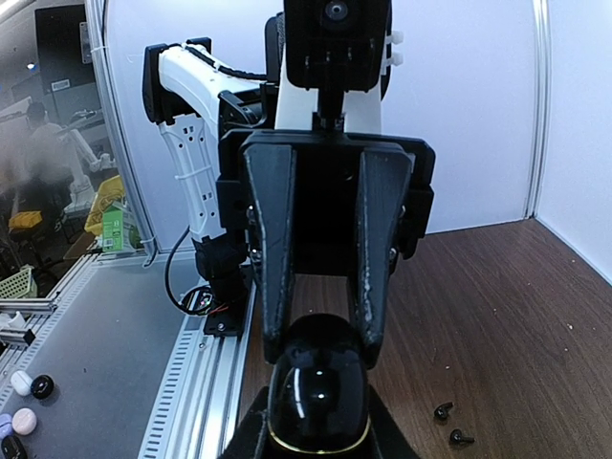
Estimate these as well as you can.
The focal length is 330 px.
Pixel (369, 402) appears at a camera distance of three inches.
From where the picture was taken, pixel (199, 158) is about eighteen inches away.
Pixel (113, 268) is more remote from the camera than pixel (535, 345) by fourteen inches.
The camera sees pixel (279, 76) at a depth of eight inches.
